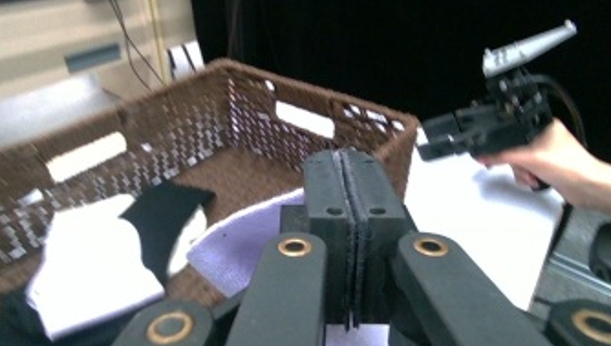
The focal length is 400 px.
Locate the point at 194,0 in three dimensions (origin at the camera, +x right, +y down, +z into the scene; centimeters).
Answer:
(-44.9, -69.7, 157.4)

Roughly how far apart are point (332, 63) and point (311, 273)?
5.317 ft

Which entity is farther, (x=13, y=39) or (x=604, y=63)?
(x=13, y=39)

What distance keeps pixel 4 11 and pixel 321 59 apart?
3.609 ft

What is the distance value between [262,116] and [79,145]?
20.1cm

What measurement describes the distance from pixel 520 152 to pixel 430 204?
0.110 meters

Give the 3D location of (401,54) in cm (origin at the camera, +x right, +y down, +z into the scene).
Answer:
(33.9, -42.2, 140.2)

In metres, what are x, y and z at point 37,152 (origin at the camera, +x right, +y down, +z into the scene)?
(-0.240, -0.018, 0.347)

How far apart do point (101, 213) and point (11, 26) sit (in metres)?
1.230

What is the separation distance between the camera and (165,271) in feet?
1.134

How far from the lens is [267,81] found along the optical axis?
45.2 cm

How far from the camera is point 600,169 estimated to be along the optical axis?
0.391m

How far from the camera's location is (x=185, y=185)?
43.3cm

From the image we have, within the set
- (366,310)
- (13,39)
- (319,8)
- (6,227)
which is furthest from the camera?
(319,8)

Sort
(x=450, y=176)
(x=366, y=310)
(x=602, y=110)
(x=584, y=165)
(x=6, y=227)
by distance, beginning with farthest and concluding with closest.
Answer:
(x=602, y=110) > (x=450, y=176) > (x=584, y=165) > (x=6, y=227) > (x=366, y=310)

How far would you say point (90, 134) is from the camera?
381 millimetres

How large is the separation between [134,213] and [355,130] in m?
0.235

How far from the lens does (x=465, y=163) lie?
21.30 inches

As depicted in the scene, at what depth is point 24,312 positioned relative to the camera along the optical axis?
284 mm

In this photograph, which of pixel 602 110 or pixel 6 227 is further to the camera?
pixel 602 110

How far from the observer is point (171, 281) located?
354mm

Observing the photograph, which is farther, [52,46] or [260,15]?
[260,15]

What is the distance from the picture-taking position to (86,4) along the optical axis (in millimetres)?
1372
